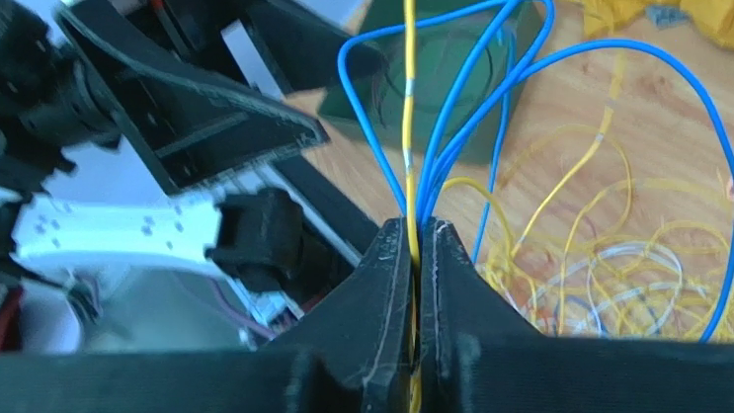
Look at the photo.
distance from camera to pixel column 355, row 8? Round it.
=> 91 cm
In the actual world, pixel column 91, row 36 is how far from pixel column 317, row 46? Round it.
=> 12 cm
Can you tell how far pixel column 218, row 314 is from the camera? Round it.
=> 76 cm
Please report the distance between the lens and pixel column 91, row 36. Round it.
=> 27 cm
In this picture, how far from the camera is pixel column 316, row 300? Round it.
=> 66 cm
Distance of pixel column 627, row 94 from the lens? Round it.
=> 59 cm
